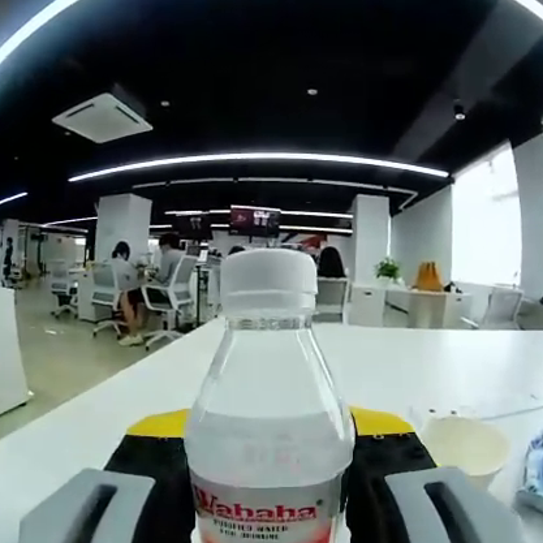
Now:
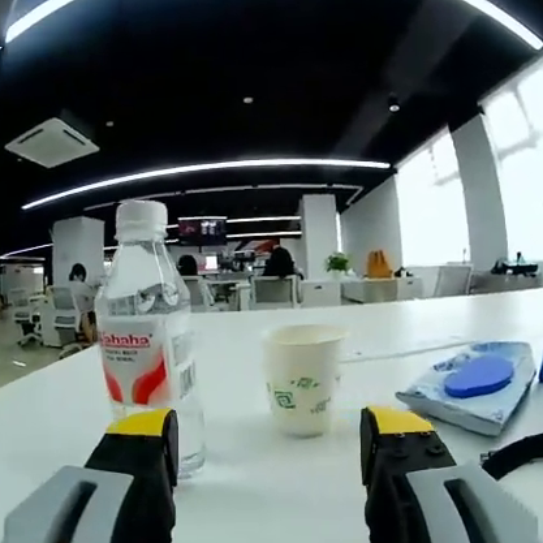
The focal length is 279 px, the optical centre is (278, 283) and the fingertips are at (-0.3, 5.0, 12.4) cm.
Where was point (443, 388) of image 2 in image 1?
[542, 473]
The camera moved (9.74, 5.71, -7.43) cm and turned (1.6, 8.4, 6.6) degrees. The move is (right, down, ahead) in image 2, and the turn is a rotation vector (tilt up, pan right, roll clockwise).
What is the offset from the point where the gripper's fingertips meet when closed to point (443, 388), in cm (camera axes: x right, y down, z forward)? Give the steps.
Same point in image 1: (542, 473)
Lens distortion: too large to triangulate
Estimated depth ≈ 21.6 cm
Right of the camera ≈ 15.6 cm
Down from the camera ≈ 10.0 cm
Offset = (right, down, depth) - fingertips = (15.6, 10.0, 21.6) - (-0.3, 5.0, 12.4) = (15.9, 5.0, 9.2) cm
If I closed now, would that point be between the fingertips? no
